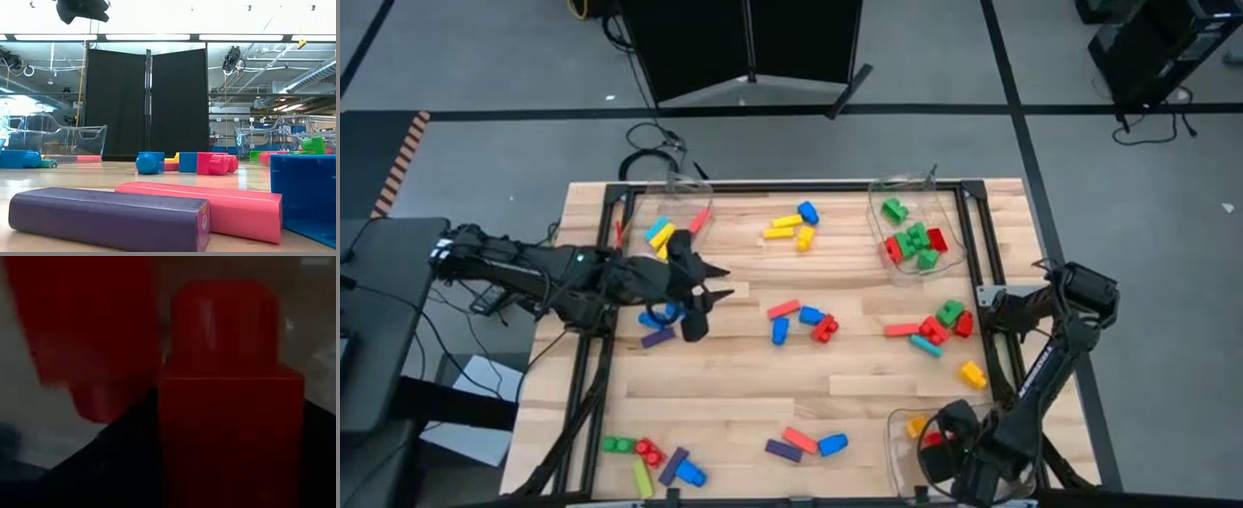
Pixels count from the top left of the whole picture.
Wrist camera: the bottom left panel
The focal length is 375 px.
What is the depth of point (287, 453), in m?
0.080
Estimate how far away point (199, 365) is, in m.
0.084
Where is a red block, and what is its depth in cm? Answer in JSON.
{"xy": [230, 406], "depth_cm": 7.8}
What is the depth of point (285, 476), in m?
0.080
